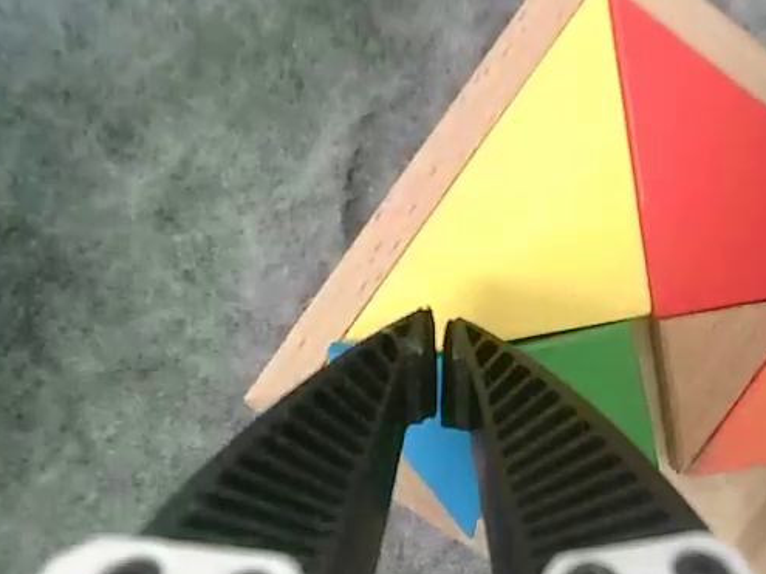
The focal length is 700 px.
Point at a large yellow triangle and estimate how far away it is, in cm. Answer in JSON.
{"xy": [528, 249], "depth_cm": 14.6}
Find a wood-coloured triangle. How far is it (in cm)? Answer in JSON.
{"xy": [711, 353], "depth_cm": 15.2}
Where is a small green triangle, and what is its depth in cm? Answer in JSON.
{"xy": [596, 361], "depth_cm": 14.6}
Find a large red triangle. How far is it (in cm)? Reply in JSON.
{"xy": [751, 215], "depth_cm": 14.9}
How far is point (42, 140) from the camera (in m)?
0.151
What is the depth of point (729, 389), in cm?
15.3
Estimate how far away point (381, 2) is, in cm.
15.1
